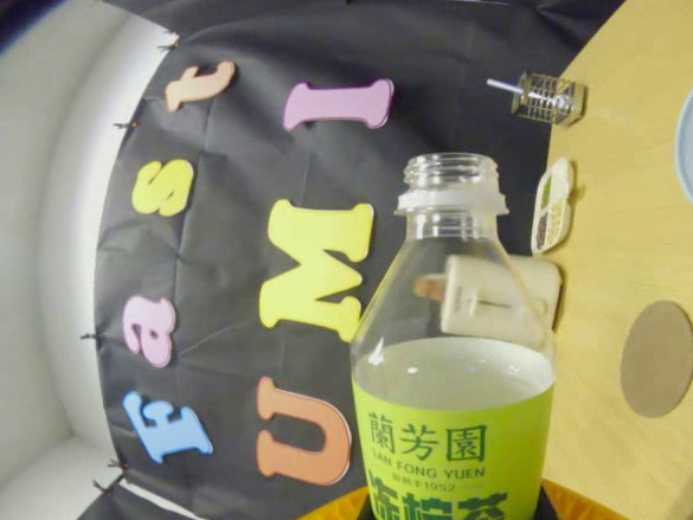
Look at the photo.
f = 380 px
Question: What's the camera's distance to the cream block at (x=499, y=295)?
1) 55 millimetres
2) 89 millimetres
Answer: 2)

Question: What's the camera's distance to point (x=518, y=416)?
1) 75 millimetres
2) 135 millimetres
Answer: 1)

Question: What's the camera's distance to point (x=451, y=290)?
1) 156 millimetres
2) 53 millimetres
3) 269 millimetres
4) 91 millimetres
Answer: 4)

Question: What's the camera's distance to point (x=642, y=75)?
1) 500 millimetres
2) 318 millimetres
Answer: 2)

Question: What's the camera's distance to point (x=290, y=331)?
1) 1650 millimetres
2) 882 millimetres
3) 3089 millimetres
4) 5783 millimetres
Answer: 2)

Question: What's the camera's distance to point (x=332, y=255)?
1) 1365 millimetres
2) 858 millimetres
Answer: 2)

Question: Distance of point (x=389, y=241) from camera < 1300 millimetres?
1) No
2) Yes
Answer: 2)

